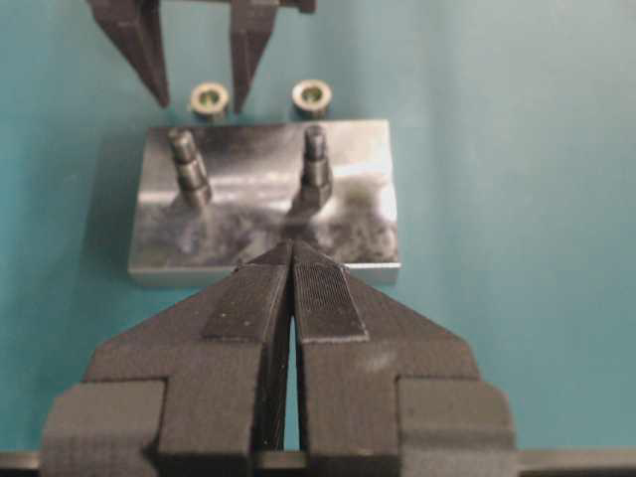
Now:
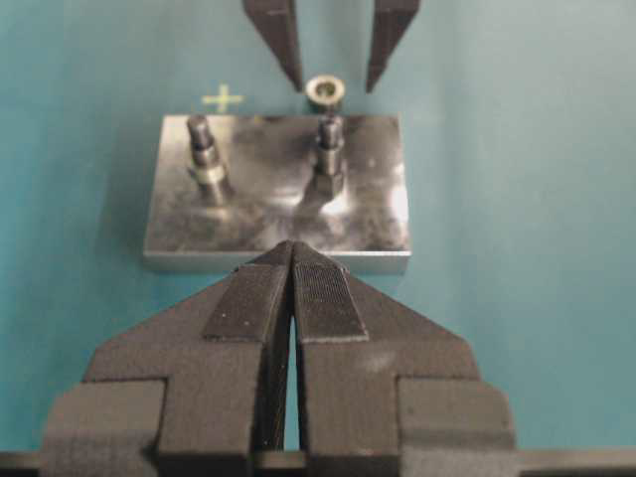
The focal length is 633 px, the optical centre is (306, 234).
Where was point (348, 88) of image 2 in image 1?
[335, 93]
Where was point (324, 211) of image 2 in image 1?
[312, 222]
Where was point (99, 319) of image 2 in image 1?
[85, 339]
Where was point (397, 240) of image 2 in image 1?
[386, 252]
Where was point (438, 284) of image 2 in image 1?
[430, 294]
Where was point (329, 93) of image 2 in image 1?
[316, 99]
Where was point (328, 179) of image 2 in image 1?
[315, 190]
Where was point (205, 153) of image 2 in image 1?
[188, 167]
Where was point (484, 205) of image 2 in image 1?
[474, 211]
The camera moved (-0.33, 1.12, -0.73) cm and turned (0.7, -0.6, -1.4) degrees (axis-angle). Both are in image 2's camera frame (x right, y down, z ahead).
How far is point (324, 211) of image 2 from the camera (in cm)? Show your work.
Same point in image 1: (312, 222)
Lens distortion: small
With the camera's turn undone = (312, 222) rotated by (-0.7, 0.6, 1.4) degrees = (319, 230)
Disparity in y = 230 - 211 = 19 px
Pixels from centre = 230 - 234 = -4 px
Depth = (focal length * move down - pixels from centre * move ahead) / disparity = (633 * 1.12 - (-4) * (-0.73)) / 19 = (708.96 - 2.92) / 19 = 706.04 / 19 = 37.2 cm
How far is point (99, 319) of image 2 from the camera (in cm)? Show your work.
Same point in image 1: (85, 339)
Lens distortion: small
With the camera's turn undone = (85, 339) rotated by (-0.7, 0.6, 1.4) degrees = (89, 341)
Disparity in y = 341 - 319 = 22 px
Pixels from centre = 341 - 234 = 107 px
Depth = (focal length * move down - pixels from centre * move ahead) / disparity = (633 * 1.12 - 107 * (-0.73)) / 22 = (708.96 - (-78.11)) / 22 = 787.07 / 22 = 35.8 cm
